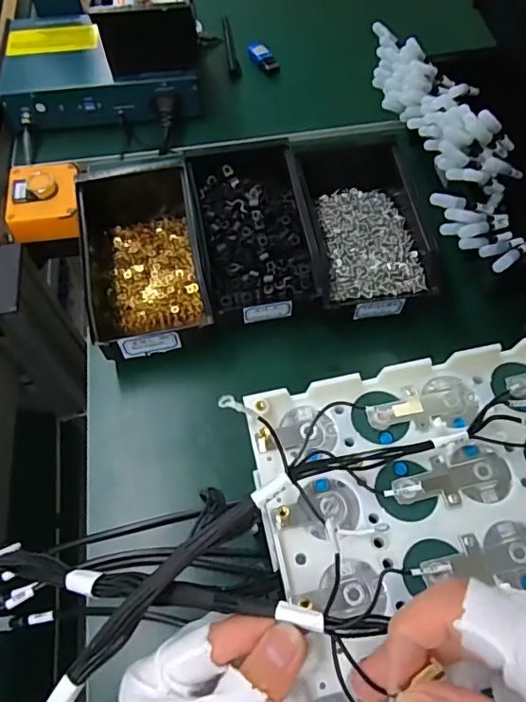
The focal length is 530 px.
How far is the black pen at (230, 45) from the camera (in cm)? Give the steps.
Edges: (223, 17), (236, 81)
True size across the view: about 8.9 cm
Apparent size = sqrt((236 - 223)^2 + (81 - 17)^2) = 65 px
Depth = focal length * true size / apparent size = 530 * 8.9 / 65 = 72.6 cm
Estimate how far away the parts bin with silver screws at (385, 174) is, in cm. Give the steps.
Edges: (343, 126), (386, 298)
True size across the view: about 17.3 cm
Apparent size = sqrt((386 - 343)^2 + (298 - 126)^2) = 177 px
Depth = focal length * true size / apparent size = 530 * 17.3 / 177 = 51.8 cm
